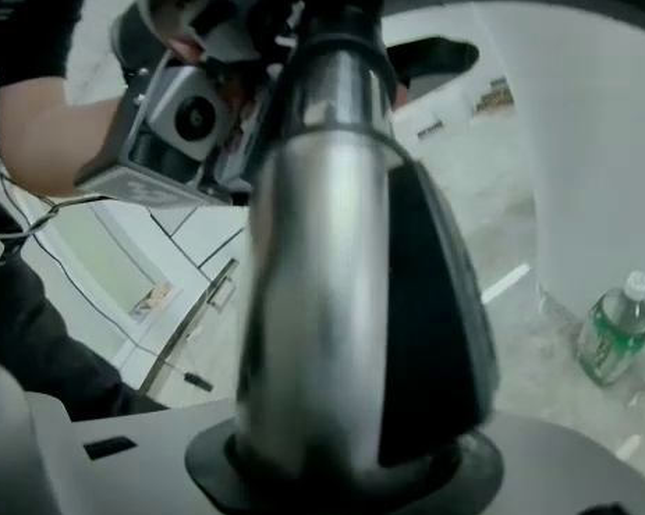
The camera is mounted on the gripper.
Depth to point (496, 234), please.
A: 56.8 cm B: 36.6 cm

A: 56.8 cm

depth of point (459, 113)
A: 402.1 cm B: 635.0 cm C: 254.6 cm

C: 254.6 cm

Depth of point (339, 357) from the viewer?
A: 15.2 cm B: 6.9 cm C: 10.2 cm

C: 10.2 cm

